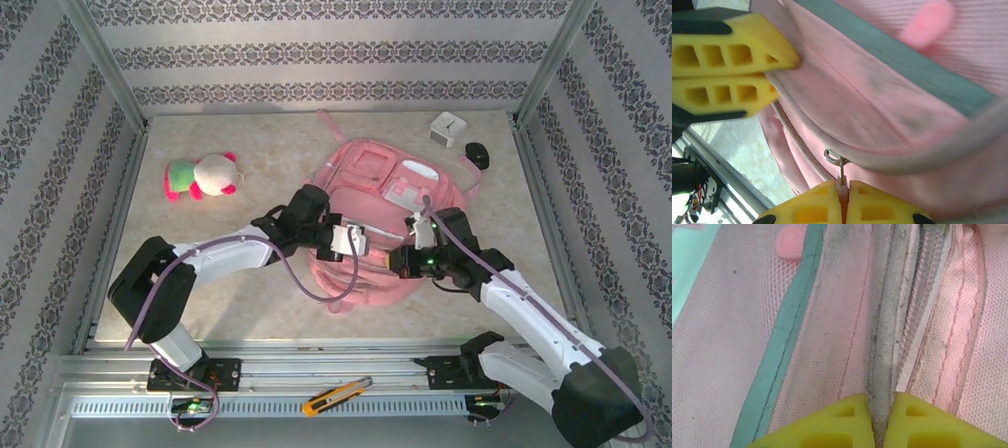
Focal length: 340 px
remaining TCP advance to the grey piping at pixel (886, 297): 0.013 metres
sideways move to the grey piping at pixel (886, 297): 0.002 metres right
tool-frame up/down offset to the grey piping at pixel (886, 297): 0.030 metres up
